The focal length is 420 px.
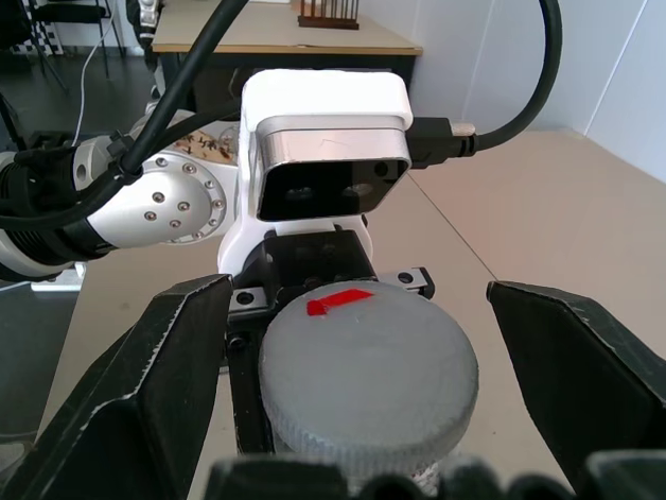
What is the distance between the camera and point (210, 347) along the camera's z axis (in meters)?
0.08

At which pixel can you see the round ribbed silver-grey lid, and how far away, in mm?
[366,377], 86 mm

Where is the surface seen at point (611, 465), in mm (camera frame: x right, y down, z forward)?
(33, 26, 50)

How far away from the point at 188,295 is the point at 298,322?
0.03 metres

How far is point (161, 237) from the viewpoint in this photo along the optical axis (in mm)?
212

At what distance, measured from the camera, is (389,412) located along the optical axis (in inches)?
3.10

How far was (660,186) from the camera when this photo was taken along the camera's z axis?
67.5cm

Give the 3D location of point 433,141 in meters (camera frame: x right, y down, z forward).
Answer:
(0.033, -0.035, 0.137)

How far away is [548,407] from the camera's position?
0.258 ft

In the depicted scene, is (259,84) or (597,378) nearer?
(597,378)

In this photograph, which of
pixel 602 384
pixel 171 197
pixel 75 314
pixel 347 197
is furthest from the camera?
pixel 75 314

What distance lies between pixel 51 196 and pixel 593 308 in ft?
0.72

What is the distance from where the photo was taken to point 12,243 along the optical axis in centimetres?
20.9

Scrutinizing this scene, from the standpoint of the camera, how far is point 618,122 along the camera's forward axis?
72.3 cm

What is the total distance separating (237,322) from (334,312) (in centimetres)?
3.9

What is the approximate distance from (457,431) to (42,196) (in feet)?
0.68

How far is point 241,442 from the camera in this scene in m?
0.10
